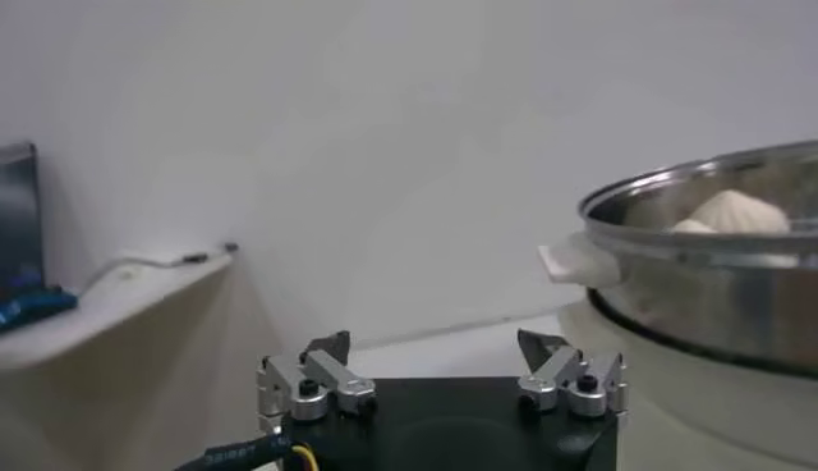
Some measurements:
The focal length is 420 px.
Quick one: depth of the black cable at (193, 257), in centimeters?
Estimated at 63.2 cm.
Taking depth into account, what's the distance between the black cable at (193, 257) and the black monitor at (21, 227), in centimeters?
It's about 28.9 cm.
